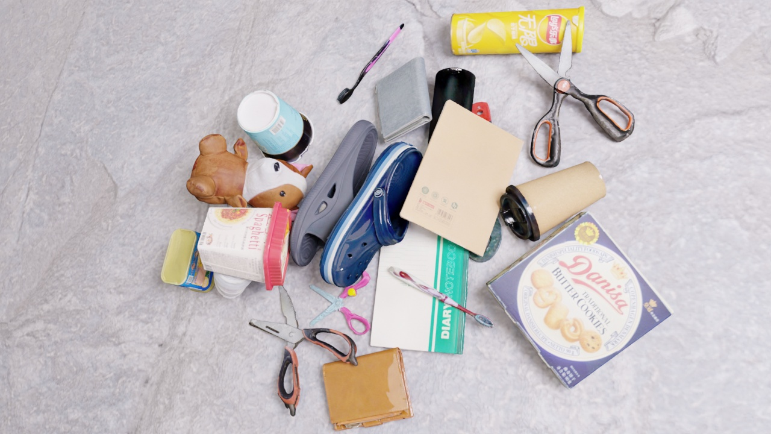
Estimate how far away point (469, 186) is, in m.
0.856
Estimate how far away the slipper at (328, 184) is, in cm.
90.9
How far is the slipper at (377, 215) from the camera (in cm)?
86.3
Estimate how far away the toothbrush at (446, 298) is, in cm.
84.7
